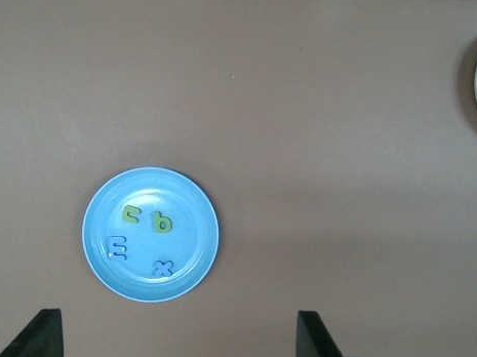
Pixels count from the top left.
is the gripper right of the small green lower-case letter near (x=161, y=222) Answer: Yes.
please estimate depth for the small green lower-case letter near (x=161, y=222)
Measure in cm. Answer: 60.1 cm.
